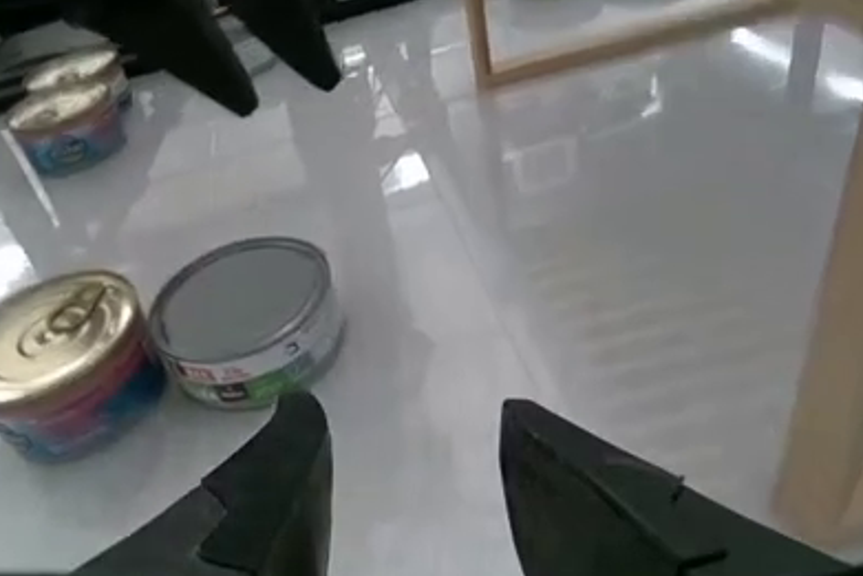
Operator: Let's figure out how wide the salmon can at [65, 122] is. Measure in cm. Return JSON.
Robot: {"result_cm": 8}
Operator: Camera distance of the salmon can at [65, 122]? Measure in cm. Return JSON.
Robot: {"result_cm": 53}
